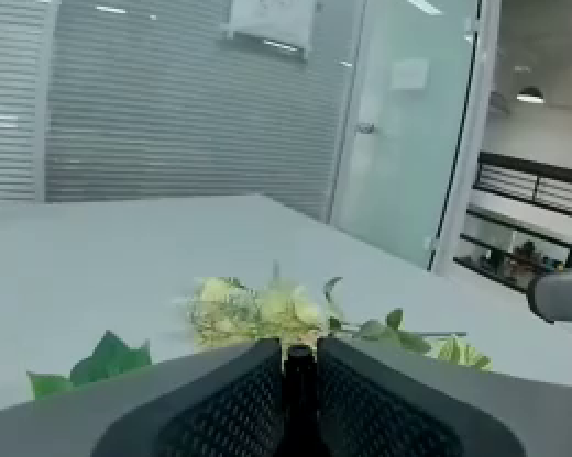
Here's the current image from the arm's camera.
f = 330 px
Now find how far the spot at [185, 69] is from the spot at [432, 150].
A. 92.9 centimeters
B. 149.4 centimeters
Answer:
B
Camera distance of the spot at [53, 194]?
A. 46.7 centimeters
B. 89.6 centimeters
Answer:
B
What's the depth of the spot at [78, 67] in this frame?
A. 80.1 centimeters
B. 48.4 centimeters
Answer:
A
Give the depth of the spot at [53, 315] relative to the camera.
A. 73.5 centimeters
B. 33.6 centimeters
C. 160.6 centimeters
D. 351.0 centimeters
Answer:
B
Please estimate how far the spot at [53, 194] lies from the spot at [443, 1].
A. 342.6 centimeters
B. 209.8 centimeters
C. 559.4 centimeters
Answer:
B
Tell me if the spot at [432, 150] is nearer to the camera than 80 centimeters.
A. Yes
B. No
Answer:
B
